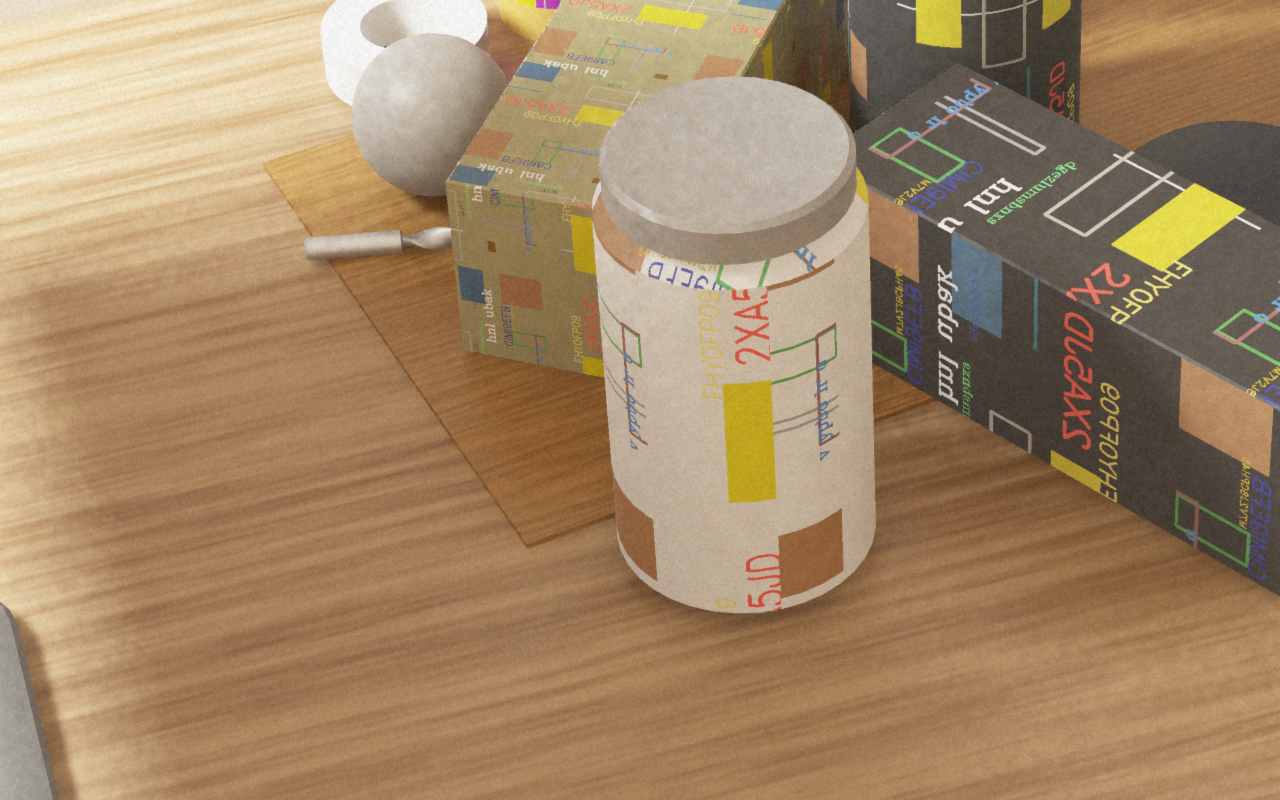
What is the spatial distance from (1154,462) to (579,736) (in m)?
0.20

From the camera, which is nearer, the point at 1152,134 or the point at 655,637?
the point at 655,637

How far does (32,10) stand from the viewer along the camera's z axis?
278.8 cm

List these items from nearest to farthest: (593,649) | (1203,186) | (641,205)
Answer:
(641,205) < (593,649) < (1203,186)

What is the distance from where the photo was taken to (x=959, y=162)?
1298mm

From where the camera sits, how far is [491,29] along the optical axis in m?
1.50

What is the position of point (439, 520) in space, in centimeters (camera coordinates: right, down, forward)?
(-6.4, 3.9, 129.6)

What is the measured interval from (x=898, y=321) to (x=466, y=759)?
216mm

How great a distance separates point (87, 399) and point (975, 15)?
0.32 meters

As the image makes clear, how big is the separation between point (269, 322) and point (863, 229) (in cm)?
27.4

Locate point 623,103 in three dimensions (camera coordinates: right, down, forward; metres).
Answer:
(-0.005, -0.098, 1.336)

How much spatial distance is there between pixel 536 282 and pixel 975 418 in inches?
5.89

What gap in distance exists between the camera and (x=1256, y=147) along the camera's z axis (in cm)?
136.0

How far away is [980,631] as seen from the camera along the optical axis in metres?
1.24

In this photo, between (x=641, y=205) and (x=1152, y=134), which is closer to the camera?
(x=641, y=205)

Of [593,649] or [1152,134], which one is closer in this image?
[593,649]

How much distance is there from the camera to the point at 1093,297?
1243mm

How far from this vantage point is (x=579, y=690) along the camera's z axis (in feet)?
4.05

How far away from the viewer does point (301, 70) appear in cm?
148.8

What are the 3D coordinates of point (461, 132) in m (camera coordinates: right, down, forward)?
(-0.061, -0.091, 1.386)

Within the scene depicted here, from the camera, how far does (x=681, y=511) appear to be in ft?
4.01

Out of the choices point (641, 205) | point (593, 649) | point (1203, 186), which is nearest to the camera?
point (641, 205)

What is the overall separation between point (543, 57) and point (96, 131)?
19.7 centimetres
